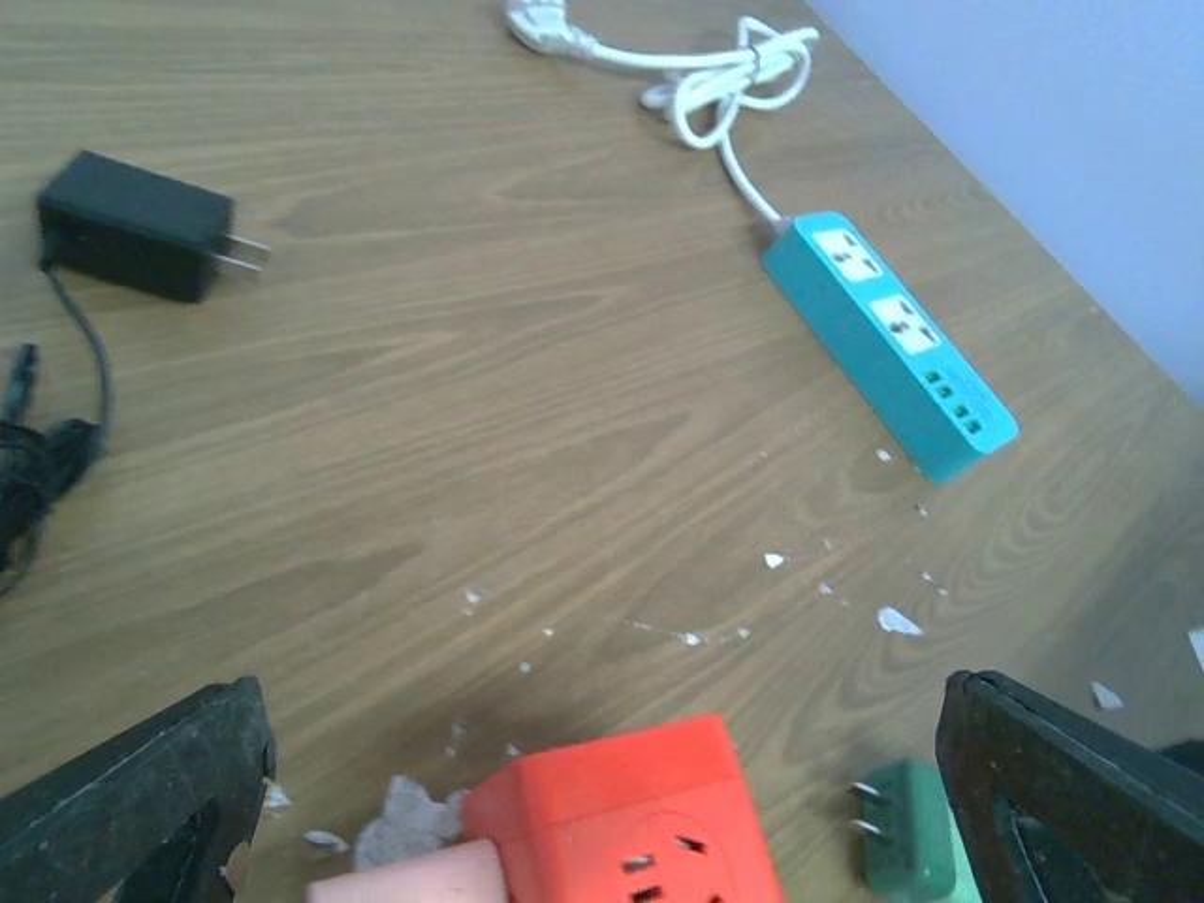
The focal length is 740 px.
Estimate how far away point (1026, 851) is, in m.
0.08
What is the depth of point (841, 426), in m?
0.37
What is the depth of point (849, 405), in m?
0.38
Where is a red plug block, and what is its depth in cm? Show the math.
Location: (642, 817)
Endpoints: (503, 862), (752, 807)
Span in pixels = √((752 − 503)² + (862 − 807)²) = 255 px
Physical span ≈ 6.1 cm
Distance = focal length × physical span ÷ span in pixels = 740 × 6.1 ÷ 255 = 17.7 cm
